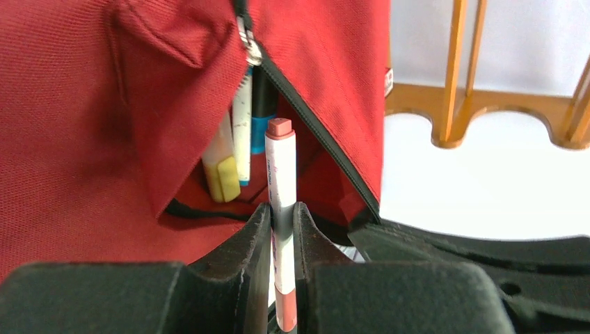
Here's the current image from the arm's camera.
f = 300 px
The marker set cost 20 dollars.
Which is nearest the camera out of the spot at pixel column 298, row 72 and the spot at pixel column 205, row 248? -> The spot at pixel column 298, row 72.
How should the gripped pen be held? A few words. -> Gently, around its middle
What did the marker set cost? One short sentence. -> The marker set cost 20 dollars.
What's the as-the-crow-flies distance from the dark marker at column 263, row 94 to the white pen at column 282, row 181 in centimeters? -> Around 9.5 cm.
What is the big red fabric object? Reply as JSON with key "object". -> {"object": "zippered pouch"}
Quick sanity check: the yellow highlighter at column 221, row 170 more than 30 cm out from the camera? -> Nope.
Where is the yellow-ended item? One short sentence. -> The yellow-ended item is inside the open red pouch.
